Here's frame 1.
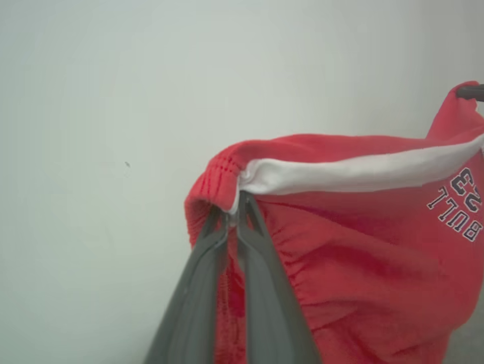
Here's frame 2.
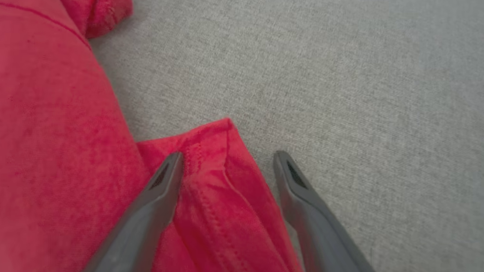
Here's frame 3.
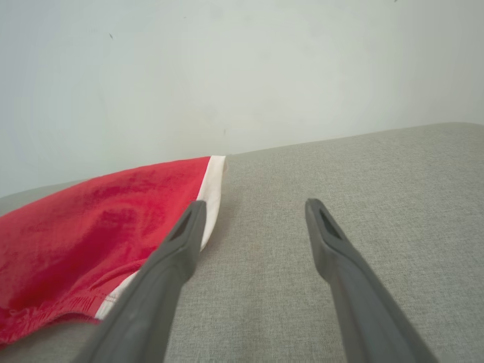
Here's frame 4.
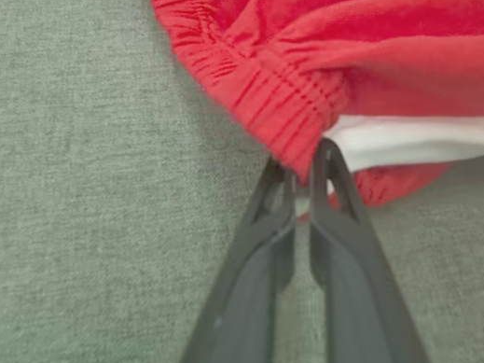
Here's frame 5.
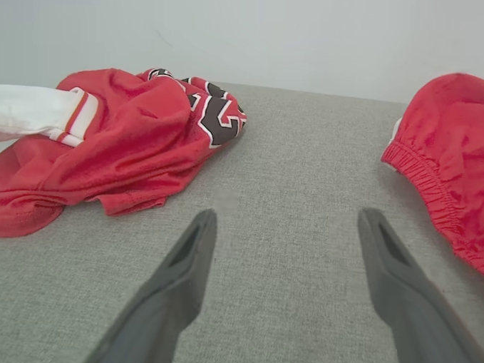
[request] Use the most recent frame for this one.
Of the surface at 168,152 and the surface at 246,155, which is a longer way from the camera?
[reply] the surface at 246,155
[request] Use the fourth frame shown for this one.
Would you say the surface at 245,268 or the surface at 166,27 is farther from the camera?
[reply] The surface at 166,27 is further.
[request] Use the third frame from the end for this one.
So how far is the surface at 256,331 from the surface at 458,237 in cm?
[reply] I'd say 18.3 centimeters.
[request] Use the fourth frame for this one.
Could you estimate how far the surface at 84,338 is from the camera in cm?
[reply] 12.5 centimeters.
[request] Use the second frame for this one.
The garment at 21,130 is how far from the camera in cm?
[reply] I'd say 7.0 centimeters.
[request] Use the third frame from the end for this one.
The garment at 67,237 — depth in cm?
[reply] About 22.6 centimeters from the camera.
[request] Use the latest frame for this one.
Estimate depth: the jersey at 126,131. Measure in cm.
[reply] About 24.6 centimeters from the camera.
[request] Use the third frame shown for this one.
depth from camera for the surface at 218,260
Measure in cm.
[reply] About 22.6 centimeters from the camera.
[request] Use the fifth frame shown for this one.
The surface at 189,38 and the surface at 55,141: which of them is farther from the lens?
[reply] Looks like the surface at 189,38.
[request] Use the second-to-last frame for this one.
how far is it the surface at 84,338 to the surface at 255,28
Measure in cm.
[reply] Looks like 10.5 centimeters.
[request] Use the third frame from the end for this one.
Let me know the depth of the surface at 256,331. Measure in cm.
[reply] Close to 16.5 centimeters.
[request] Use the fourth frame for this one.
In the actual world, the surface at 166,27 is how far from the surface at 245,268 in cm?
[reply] Roughly 11.4 centimeters in a straight line.
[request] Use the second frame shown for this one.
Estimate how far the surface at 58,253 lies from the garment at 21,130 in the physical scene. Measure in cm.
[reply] ~4.1 centimeters
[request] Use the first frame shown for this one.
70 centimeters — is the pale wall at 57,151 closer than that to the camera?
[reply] yep
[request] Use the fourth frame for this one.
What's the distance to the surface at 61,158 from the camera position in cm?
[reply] Depth: 14.9 centimeters.
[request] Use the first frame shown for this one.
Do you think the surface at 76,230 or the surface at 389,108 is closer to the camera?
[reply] Should be the surface at 76,230.
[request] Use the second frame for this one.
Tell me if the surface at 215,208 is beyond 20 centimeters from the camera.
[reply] nope
